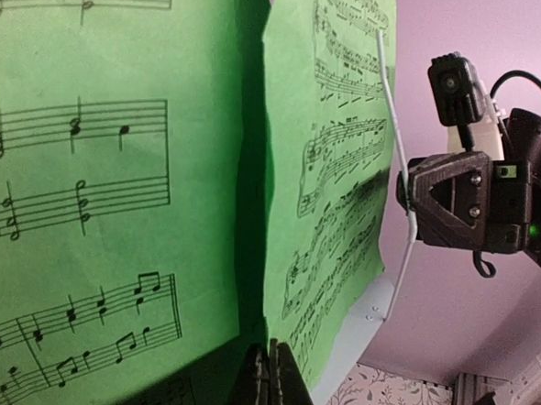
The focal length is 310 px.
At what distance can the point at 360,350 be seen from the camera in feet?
0.613

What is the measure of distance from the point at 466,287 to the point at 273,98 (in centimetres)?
66.1

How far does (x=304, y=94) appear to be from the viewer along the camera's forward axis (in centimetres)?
9.8

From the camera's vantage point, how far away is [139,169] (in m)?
0.063

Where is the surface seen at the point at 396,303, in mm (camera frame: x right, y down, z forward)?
(285, 230, 645)

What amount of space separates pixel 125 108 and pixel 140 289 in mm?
43

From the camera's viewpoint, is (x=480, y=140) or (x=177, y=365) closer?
(x=177, y=365)

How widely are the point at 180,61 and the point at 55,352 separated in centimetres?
7.5

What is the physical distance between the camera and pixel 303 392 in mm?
66

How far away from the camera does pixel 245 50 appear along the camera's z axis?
0.075m

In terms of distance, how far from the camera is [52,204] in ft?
0.171

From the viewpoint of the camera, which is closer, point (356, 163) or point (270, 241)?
point (270, 241)

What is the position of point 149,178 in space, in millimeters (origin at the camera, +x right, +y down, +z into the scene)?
(-27, -5, 66)

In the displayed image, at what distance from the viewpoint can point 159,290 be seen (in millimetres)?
75

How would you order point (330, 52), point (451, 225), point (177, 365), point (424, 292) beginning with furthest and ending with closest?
point (424, 292)
point (451, 225)
point (330, 52)
point (177, 365)

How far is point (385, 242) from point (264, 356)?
1.944ft

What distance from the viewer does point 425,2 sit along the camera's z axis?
0.465 meters

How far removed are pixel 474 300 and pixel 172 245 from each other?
695 mm

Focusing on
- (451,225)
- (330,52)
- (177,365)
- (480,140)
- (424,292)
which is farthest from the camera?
(424,292)

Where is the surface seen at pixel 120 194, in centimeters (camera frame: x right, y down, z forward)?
(-3.2, -0.2, 6.2)

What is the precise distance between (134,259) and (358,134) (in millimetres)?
139

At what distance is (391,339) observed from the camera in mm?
671

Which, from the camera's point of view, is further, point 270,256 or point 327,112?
point 327,112
